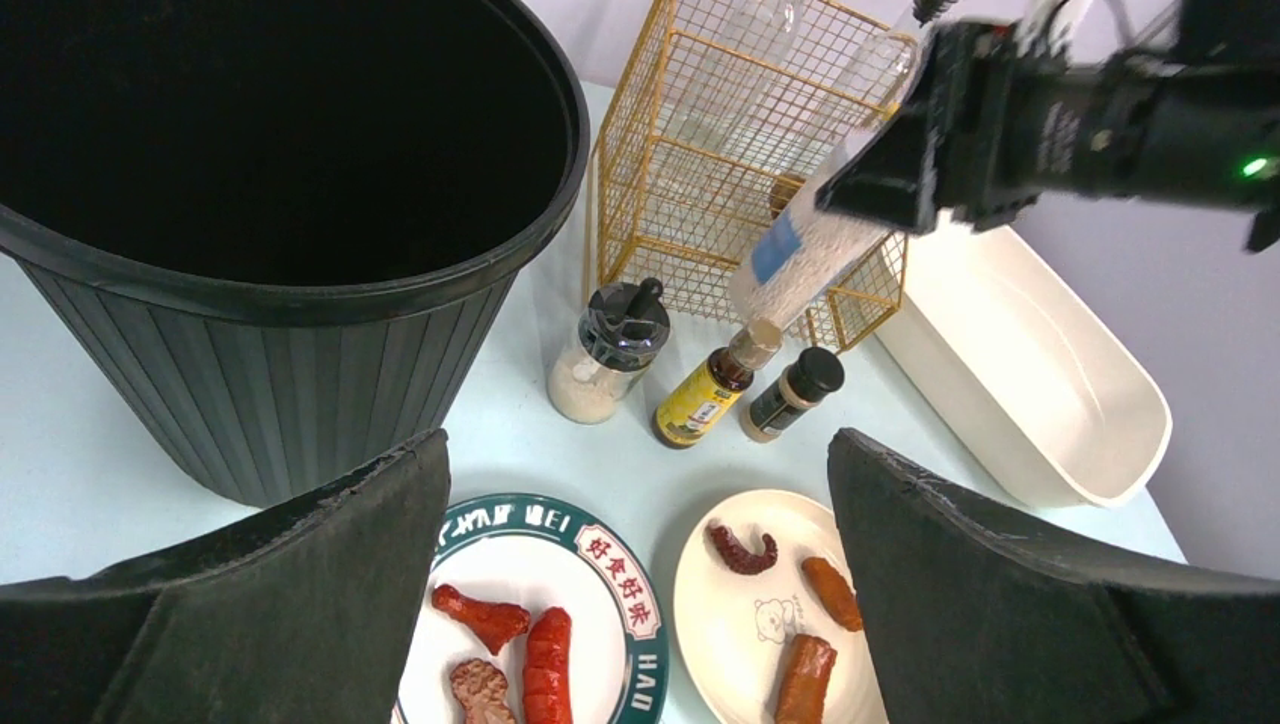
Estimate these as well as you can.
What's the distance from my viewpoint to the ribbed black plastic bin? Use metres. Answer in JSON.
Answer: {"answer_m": 0.394}
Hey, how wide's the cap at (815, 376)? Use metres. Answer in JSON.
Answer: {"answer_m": 0.044}
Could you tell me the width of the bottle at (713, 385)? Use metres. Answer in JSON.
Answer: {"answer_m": 0.036}
